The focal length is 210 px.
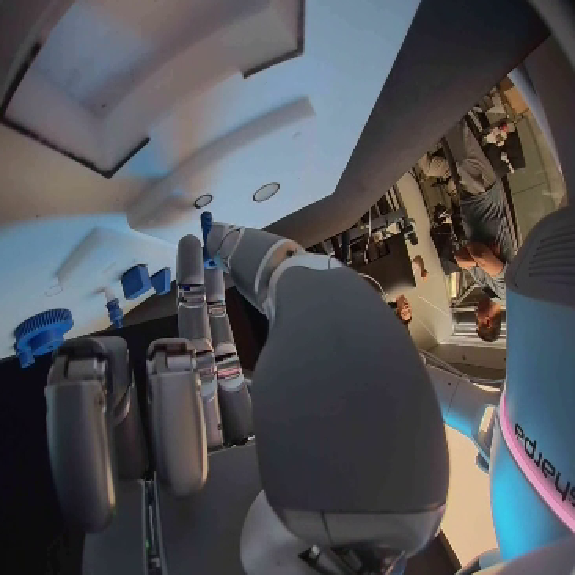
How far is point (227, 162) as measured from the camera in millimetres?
102

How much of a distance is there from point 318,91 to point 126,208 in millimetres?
110

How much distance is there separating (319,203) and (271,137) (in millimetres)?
198

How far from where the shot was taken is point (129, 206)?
9.2cm

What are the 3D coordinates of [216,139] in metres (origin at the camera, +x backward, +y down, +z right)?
(-0.089, -0.058, -0.032)

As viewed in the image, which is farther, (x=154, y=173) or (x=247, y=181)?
(x=247, y=181)

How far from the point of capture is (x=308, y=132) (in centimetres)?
11.5

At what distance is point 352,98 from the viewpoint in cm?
10.4

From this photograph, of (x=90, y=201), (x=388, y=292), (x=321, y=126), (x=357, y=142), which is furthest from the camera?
(x=388, y=292)

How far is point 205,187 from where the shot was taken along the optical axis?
0.11m

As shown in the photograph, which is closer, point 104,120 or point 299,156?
point 104,120

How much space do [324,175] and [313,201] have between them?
6.1 cm

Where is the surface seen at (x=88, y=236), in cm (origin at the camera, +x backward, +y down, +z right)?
(-8.6, -2.8, -11.1)

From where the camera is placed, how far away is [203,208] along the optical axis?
13.0 centimetres

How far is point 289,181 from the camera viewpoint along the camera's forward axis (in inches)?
6.55

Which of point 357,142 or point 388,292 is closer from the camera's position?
point 357,142

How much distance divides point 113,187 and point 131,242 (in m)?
0.05

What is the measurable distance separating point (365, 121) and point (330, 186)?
0.10 metres

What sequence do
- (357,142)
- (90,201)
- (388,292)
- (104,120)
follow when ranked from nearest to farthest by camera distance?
(104,120)
(90,201)
(357,142)
(388,292)

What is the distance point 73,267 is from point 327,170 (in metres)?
0.21

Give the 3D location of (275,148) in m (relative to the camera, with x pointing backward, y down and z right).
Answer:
(-0.112, -0.063, -0.005)

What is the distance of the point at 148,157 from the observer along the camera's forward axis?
74mm

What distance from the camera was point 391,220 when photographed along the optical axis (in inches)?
49.94
